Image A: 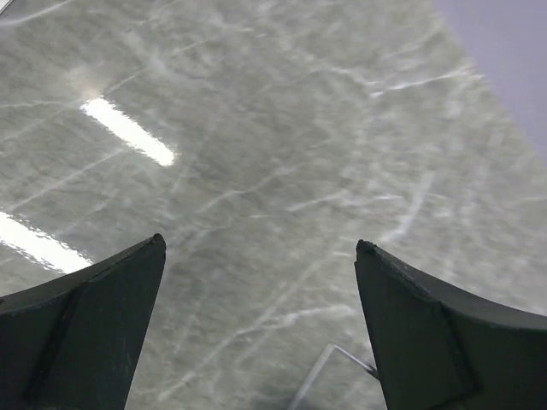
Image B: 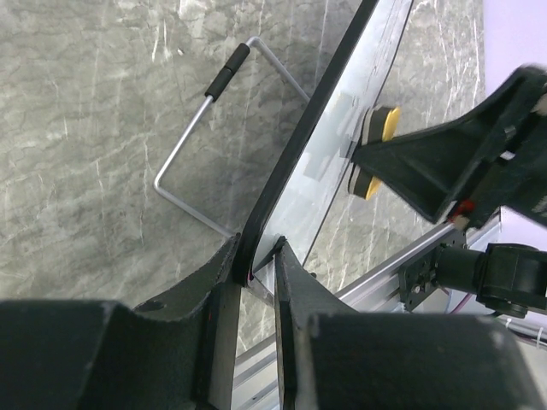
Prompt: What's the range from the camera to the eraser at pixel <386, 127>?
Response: 24.5 cm

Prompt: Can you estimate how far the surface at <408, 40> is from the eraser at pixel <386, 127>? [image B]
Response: 26.2 cm

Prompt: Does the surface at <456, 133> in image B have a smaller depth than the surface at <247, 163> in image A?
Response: Yep

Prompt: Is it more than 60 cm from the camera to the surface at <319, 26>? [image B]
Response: Nope

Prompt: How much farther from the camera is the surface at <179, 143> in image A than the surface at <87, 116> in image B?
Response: 12.3 cm

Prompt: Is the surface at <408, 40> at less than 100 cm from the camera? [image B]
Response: Yep

